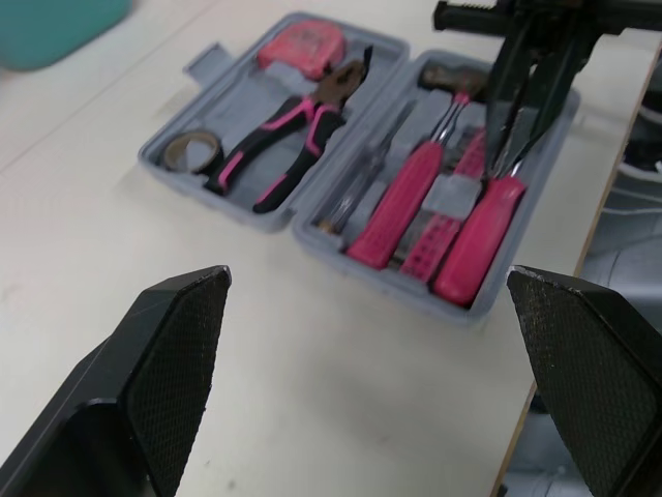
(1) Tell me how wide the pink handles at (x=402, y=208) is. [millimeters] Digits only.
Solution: 21
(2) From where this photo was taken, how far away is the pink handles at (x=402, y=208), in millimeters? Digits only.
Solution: 243
